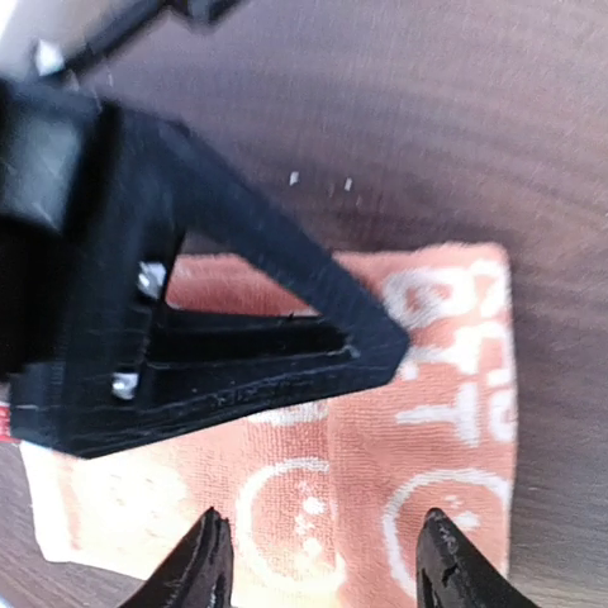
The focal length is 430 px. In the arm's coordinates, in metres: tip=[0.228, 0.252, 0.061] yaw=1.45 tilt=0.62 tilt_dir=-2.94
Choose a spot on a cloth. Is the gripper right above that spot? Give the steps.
Cloth: at (327, 487)
Where the gripper would land: (345, 496)
Error right in the picture ≈ -0.006 m
Error up in the picture ≈ 0.001 m
Picture right, in the arm's axes = (cos(yaw), sin(yaw)) = (cos(1.45), sin(1.45)) = (0.121, 0.993)
Picture up, in the arm's axes = (-sin(yaw), cos(yaw)) = (-0.993, 0.121)
Move = error right * picture right + error up * picture up = -0.006 * (0.121, 0.993) + 0.001 * (-0.993, 0.121) = (-0.002, -0.006) m
New position = tip + move = (0.228, 0.252) + (-0.002, -0.006) = (0.226, 0.246) m
Length of the move = sqrt((-0.002)^2 + (-0.006)^2) = 0.006 m
Lined up (within 0.02 m)? 0.006 < 0.02, so yes
